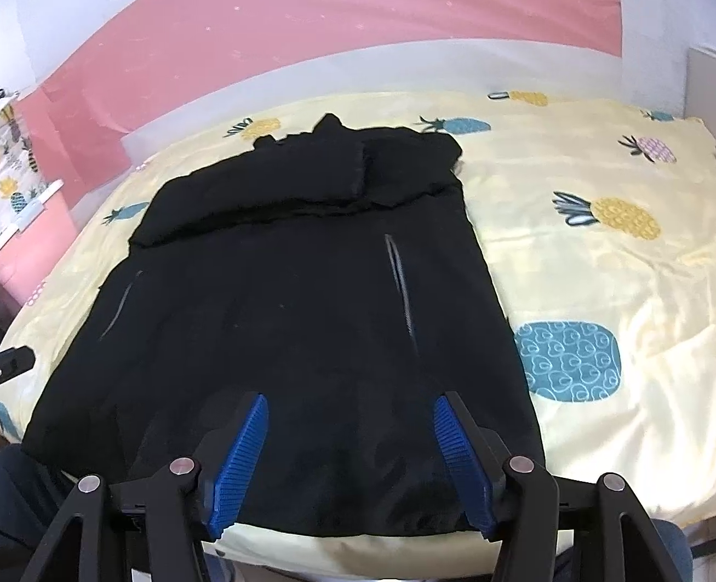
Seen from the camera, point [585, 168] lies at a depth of 44.9 cm.
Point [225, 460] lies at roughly 7.1 cm from the camera.
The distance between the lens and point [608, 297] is 26.8 cm.
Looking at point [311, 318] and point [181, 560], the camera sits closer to point [181, 560].
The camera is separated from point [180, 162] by 81.0 cm.
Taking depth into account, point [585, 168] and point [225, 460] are 61.8 cm apart.
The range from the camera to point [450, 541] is 15.3 cm.
